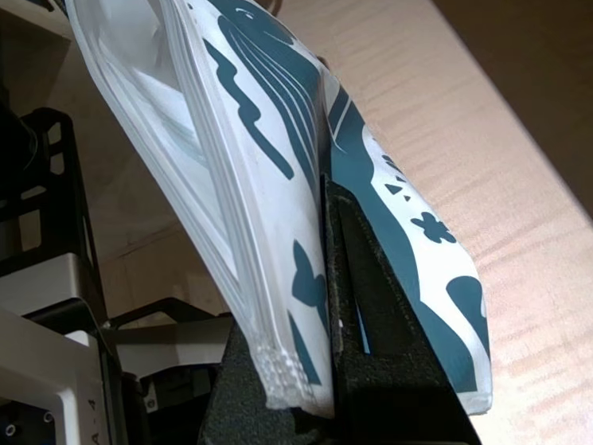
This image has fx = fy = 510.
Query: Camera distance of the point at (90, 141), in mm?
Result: Around 1502 mm.
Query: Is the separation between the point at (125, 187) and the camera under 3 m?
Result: Yes.
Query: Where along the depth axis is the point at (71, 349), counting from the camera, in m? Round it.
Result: Around 0.44 m.
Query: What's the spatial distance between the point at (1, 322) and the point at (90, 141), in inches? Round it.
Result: Around 50 in.
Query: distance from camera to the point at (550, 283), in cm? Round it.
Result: Around 28 cm.
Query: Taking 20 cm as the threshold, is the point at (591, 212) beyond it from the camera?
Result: Yes.
